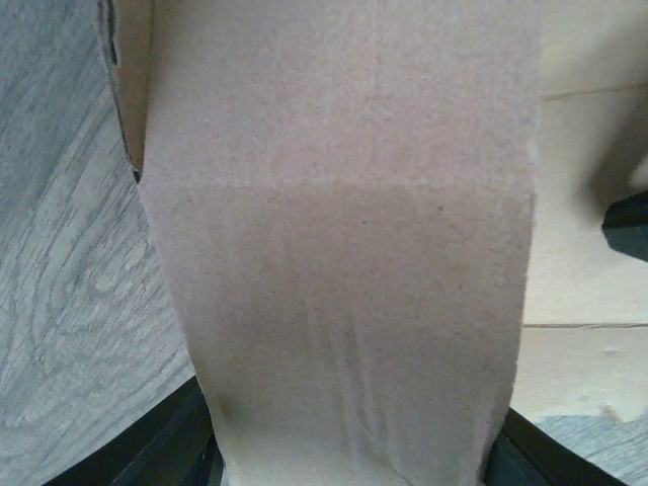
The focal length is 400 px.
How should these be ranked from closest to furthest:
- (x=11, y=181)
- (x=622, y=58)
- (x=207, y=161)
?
(x=207, y=161)
(x=622, y=58)
(x=11, y=181)

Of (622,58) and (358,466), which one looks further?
(622,58)

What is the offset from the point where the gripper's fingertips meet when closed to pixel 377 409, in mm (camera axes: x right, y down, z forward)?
(8, -6, -24)

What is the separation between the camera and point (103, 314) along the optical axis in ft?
0.728

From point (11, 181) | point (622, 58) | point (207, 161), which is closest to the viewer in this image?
point (207, 161)

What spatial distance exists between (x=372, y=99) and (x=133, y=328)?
21.4 cm

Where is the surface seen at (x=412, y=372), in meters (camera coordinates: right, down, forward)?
(0.014, 0.021, 0.066)

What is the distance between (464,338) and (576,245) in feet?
0.438

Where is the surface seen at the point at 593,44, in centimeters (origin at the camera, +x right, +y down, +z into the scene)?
(9.3, -7.1, 13.7)

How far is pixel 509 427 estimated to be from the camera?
0.062 metres

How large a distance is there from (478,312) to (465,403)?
1.9 cm

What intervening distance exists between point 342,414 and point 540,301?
0.463ft

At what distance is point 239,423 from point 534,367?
16.7 centimetres

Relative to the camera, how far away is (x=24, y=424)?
0.901ft

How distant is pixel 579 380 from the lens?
192mm

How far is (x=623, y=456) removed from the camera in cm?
20.6

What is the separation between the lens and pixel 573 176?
0.155 m

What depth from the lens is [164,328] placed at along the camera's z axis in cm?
21.9

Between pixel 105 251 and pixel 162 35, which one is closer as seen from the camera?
pixel 162 35

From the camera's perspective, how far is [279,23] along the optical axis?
0.200 ft

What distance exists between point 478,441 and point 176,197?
0.204 ft

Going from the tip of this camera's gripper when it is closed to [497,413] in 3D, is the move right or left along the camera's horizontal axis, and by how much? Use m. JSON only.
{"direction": "right", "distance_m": 0.027}

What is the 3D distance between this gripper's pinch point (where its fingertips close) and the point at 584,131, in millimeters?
135

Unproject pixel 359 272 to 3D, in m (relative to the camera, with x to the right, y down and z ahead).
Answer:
(0.005, 0.004, 0.061)

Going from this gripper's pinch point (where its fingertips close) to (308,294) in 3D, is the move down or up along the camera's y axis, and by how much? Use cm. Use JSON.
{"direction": "up", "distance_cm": 2.7}

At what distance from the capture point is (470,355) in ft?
0.208
